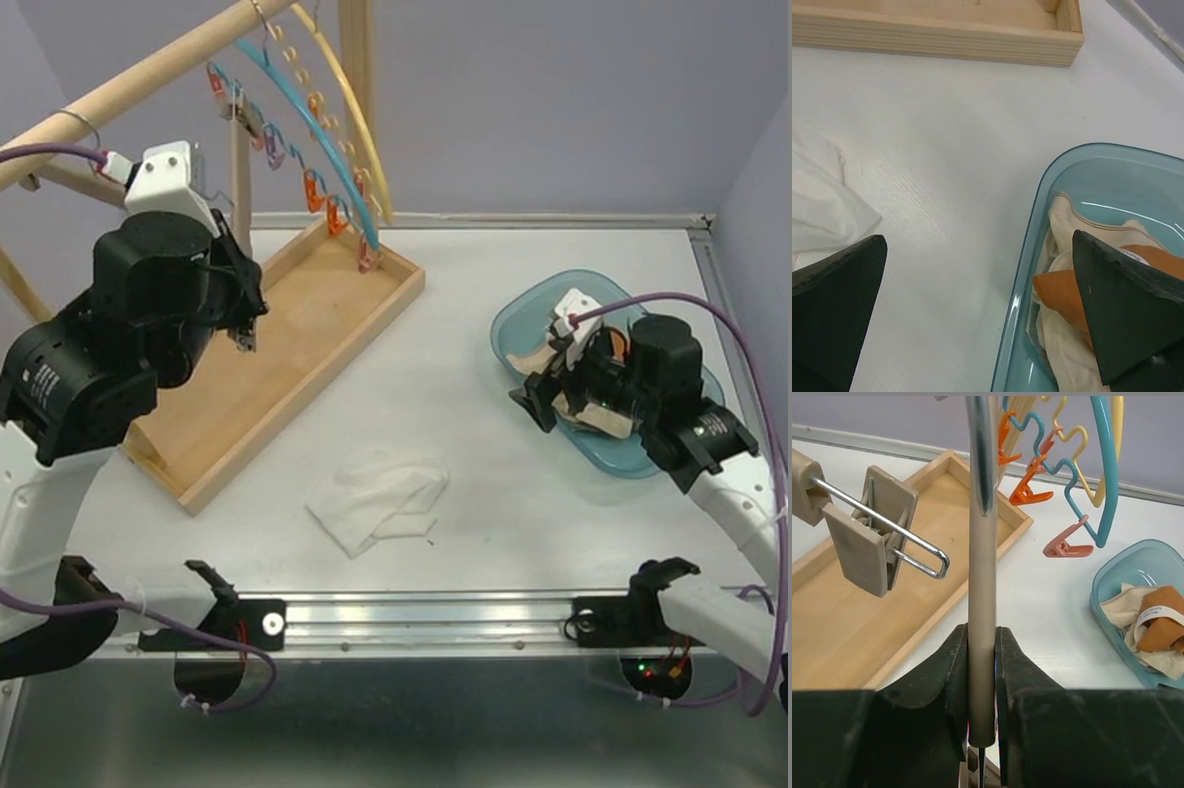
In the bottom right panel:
1. Distance of pixel (948, 466) from the lens?
702mm
2. depth from camera for pixel (792, 682)
508mm
3. Need depth of pixel (900, 642) from the camera.
568mm
4. Which sits in front relative to the camera, pixel (1067, 627) or pixel (985, 724)?
pixel (985, 724)
5. depth from camera for pixel (1159, 594)
625mm
